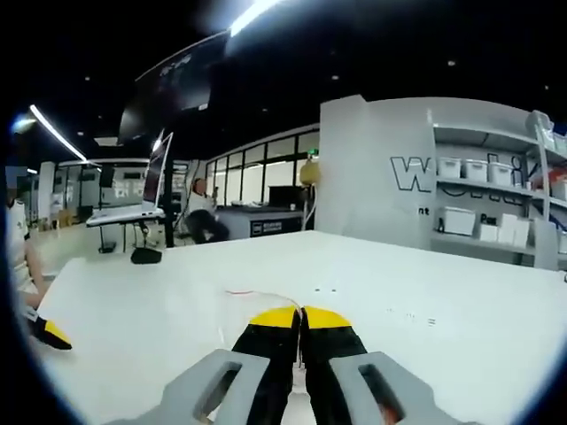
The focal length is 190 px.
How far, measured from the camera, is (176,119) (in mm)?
429

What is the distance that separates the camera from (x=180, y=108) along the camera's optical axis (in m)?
0.414

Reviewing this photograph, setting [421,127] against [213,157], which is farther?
[213,157]

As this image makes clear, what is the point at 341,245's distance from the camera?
75.3cm

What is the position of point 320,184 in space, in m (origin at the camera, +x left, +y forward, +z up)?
(-0.384, 2.769, 0.548)

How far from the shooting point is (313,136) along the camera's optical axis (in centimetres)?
351.1

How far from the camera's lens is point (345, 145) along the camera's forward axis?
8.224 ft

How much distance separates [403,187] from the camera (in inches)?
83.94

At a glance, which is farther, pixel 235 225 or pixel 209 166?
pixel 209 166

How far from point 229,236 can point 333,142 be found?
2.007 m

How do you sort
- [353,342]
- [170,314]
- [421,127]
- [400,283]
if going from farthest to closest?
1. [421,127]
2. [400,283]
3. [170,314]
4. [353,342]

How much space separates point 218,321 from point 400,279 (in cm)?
41.2

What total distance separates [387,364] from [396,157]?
103.80 inches

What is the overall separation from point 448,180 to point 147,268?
218.8cm

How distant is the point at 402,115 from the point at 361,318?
2.738m

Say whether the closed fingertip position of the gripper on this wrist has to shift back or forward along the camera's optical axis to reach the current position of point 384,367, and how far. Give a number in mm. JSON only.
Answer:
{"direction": "back", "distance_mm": 82}

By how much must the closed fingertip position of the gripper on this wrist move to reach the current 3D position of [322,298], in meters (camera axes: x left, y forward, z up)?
(-0.039, 0.196, -0.088)

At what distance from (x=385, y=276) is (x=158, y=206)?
0.675 metres

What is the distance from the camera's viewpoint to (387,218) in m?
2.291

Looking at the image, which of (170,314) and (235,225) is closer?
(170,314)

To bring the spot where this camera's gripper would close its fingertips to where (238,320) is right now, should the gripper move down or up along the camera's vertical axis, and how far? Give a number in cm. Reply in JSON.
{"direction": "down", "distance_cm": 9.2}

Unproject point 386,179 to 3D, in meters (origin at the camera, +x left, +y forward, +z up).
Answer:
(-1.230, 2.258, 0.560)

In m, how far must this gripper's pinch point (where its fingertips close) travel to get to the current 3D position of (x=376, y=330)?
0.177

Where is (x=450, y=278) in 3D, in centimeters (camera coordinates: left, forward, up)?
(-42.9, 36.6, -15.8)

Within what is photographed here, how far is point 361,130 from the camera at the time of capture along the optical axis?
234.9 cm

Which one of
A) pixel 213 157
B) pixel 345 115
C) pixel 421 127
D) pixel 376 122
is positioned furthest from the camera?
pixel 213 157

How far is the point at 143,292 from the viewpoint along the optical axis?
0.820 ft
